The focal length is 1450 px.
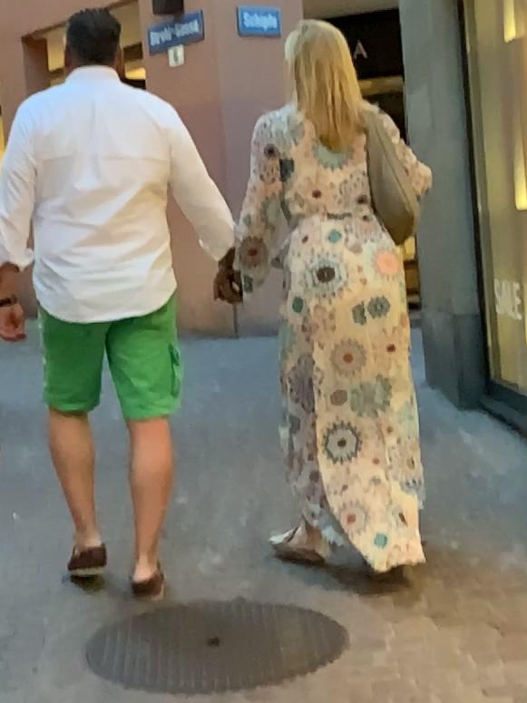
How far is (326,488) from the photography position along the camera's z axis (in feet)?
14.5

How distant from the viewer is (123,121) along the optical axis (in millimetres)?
4249

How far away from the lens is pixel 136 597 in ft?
14.5

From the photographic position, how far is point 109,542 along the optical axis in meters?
4.56

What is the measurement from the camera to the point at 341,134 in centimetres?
437

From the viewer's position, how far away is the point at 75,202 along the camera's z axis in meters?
4.22

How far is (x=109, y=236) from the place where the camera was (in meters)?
4.24

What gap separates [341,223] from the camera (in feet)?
14.3

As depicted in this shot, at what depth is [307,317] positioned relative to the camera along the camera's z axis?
14.3 ft
